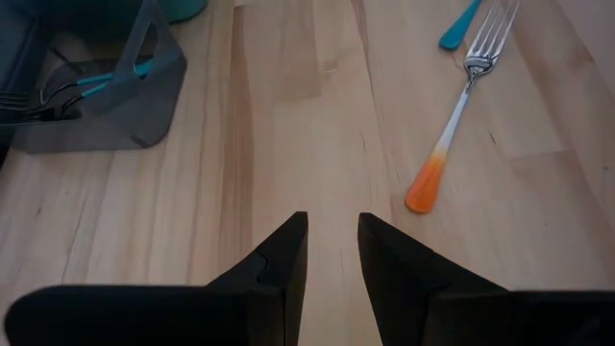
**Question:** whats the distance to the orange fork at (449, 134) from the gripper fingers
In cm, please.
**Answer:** 18.5cm.

